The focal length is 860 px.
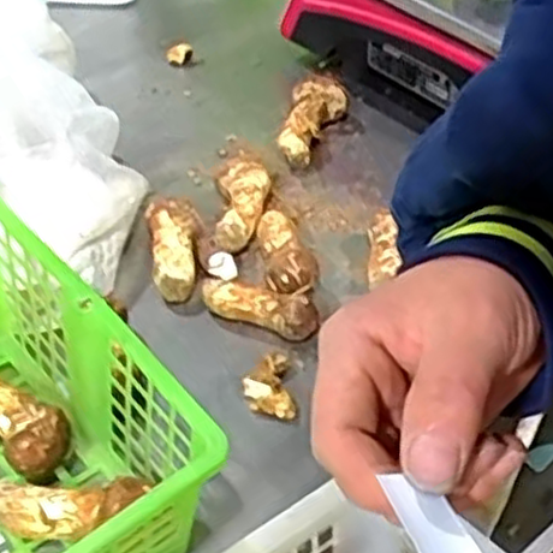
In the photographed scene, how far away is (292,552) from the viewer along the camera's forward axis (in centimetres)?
42.8

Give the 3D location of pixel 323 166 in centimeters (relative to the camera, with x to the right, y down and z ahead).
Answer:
(3.6, -8.1, 65.8)

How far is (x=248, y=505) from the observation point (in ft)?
1.48

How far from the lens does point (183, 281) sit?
21.47 inches

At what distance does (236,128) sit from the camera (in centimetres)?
72.3

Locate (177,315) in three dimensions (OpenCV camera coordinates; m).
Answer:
(-0.062, 0.025, 0.550)

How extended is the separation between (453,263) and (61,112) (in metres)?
0.36

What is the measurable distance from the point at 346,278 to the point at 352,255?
0.078 ft

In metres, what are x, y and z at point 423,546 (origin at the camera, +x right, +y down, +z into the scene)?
(0.041, 0.075, 0.232)

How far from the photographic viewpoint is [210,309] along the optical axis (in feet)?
1.77

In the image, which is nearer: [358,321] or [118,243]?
[358,321]

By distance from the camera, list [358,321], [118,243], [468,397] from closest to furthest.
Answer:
[468,397] < [358,321] < [118,243]

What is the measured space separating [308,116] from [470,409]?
1.487 ft

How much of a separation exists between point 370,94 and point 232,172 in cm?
18.1

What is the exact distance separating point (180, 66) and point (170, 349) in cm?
29.8

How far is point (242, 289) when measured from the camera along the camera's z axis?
53.6cm

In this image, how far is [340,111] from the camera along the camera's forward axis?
2.268 ft

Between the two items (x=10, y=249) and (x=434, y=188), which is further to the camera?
(x=10, y=249)

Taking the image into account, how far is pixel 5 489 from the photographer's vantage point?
41.7 centimetres

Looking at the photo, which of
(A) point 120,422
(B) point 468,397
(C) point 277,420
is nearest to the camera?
(B) point 468,397

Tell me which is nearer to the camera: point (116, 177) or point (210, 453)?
point (210, 453)

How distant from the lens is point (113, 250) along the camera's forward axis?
557mm
